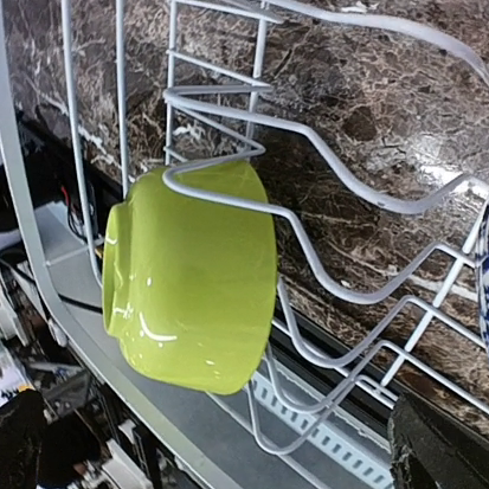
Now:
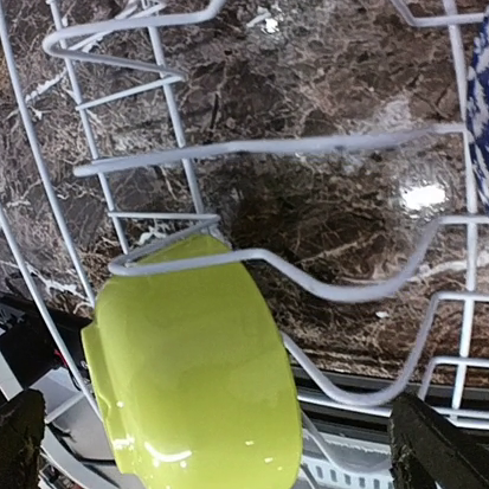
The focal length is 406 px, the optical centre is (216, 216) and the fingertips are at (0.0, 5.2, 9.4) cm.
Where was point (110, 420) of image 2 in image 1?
[119, 292]
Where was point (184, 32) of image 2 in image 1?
out of view
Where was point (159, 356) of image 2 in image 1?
[175, 253]
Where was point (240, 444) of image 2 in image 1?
[213, 347]
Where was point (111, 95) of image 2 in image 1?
[198, 1]
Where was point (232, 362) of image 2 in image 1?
[230, 278]
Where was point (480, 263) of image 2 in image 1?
[450, 292]
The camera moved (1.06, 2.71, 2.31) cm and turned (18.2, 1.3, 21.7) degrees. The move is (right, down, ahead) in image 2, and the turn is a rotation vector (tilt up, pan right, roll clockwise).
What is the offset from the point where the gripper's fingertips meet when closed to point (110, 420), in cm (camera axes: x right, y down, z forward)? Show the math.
Same point in image 1: (119, 292)
Lens distortion: too large to triangulate
Estimated depth ≈ 11.2 cm
Right of the camera ≈ -3.3 cm
Down from the camera ≈ 6.3 cm
From the fingertips = (right, down, depth) - fingertips = (-3.3, 6.3, 11.2) - (0.0, 5.2, 9.4) = (-3.3, 1.1, 1.8) cm
Would the fingertips close on that exact spot? maybe
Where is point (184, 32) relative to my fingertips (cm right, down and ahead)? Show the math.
Same point in image 1: out of view, so can't triangulate
Estimated depth ≈ 16.9 cm
Right of the camera ≈ -1.4 cm
Down from the camera ≈ -8.2 cm
From the fingertips = (right, down, depth) - fingertips = (-1.4, -8.2, 16.9) - (0.0, 5.2, 9.4) = (-1.4, -13.4, 7.5) cm
Would the fingertips close on that exact spot? no
